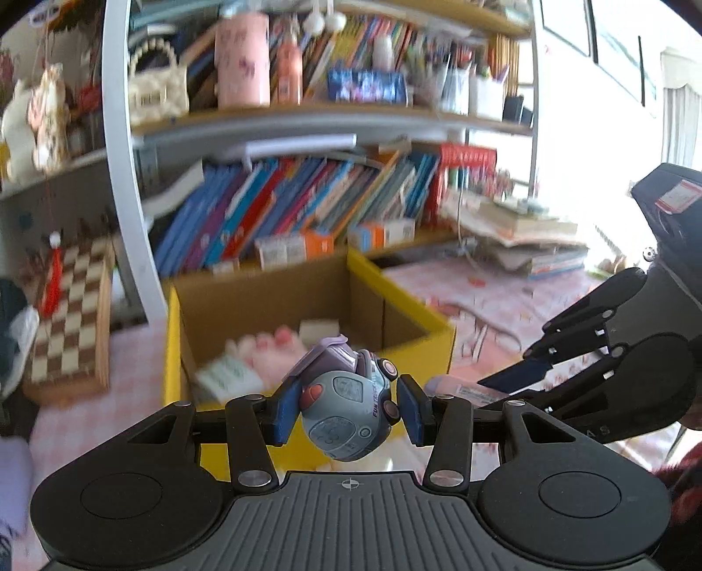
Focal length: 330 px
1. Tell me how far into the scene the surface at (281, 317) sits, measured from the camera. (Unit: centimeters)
It's 42.8cm away.
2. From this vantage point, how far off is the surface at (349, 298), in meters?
I'd estimate 0.458m.
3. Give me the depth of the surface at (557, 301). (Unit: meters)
I'd estimate 0.534m.
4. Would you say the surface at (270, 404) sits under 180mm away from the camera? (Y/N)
Y.
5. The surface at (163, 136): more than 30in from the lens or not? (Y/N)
N.
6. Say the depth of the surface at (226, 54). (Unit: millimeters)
Somewhere near 367mm.
